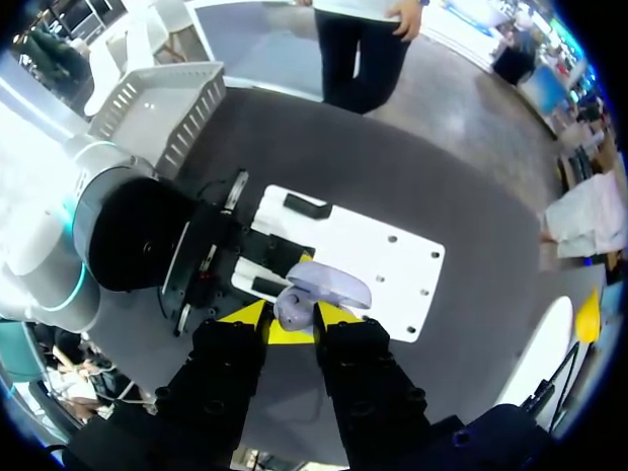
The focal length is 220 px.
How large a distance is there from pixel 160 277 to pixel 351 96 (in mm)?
837

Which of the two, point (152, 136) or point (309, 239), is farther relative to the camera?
point (152, 136)

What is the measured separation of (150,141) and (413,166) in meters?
0.516

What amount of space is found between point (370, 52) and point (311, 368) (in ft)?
2.780

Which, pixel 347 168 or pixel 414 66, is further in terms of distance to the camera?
pixel 414 66

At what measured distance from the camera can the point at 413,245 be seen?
298 millimetres

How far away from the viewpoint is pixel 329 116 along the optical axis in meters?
0.328

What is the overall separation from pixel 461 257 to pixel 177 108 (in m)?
0.622

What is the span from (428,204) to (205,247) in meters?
0.323

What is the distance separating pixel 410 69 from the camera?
1.187 meters

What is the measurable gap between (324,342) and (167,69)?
1.805 feet

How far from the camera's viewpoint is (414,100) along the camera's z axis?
3.738 feet

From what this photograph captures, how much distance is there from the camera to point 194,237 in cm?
12.1

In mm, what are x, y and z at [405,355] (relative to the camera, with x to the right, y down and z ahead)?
(147, 190, 280)

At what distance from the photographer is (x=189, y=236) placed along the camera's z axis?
4.75 inches

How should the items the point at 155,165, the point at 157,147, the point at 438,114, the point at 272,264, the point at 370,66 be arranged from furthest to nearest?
1. the point at 438,114
2. the point at 370,66
3. the point at 157,147
4. the point at 155,165
5. the point at 272,264

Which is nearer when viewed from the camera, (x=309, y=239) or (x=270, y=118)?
(x=309, y=239)

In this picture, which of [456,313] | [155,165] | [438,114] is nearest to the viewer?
[155,165]

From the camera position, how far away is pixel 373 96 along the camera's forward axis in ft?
2.137

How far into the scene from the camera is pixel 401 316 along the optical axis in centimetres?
28.4

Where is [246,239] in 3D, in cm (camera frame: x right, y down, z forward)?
(-4.3, 0.3, 13.4)

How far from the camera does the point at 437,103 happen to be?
114.5 centimetres

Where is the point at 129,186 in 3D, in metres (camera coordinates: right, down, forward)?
(-0.088, -0.022, 0.072)
